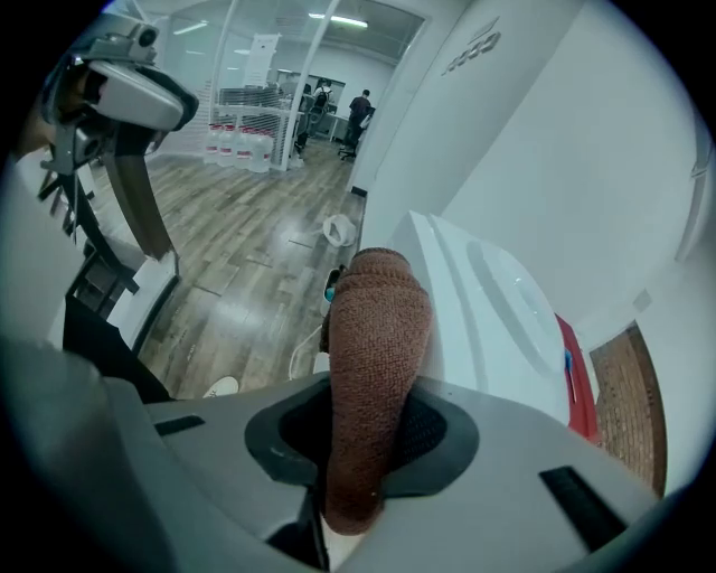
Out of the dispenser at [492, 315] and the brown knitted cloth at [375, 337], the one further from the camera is the dispenser.
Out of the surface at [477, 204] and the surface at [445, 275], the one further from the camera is the surface at [477, 204].
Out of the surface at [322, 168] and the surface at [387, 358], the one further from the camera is the surface at [322, 168].
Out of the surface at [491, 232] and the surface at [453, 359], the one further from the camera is the surface at [491, 232].
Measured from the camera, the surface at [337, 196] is 189.2 cm away.
